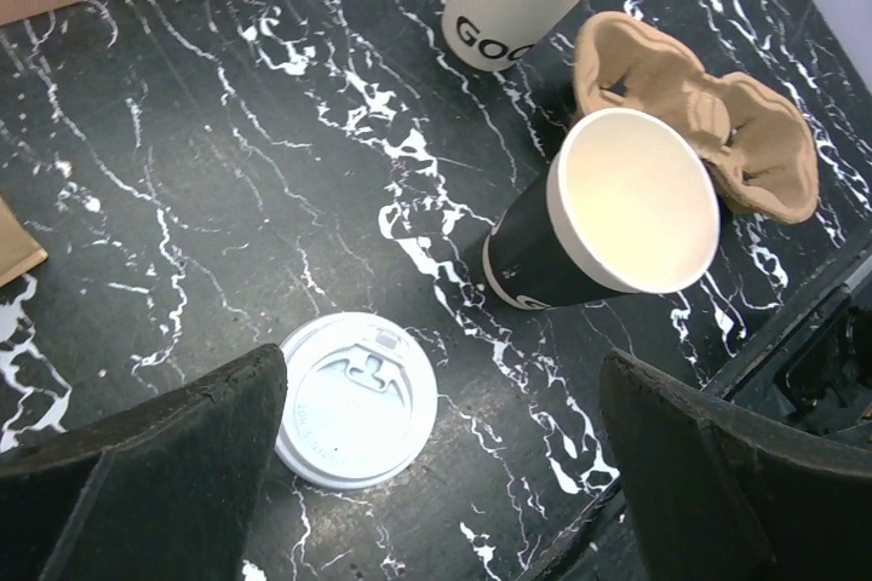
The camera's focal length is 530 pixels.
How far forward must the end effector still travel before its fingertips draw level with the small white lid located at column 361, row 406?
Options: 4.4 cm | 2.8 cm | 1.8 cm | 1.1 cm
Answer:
4.4 cm
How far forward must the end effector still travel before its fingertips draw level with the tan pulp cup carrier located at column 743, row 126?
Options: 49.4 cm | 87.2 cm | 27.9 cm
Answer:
27.9 cm
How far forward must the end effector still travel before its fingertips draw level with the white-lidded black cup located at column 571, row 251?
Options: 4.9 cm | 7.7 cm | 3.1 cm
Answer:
7.7 cm
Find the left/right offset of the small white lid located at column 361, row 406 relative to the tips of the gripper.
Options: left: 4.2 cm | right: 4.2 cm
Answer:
left: 4.2 cm
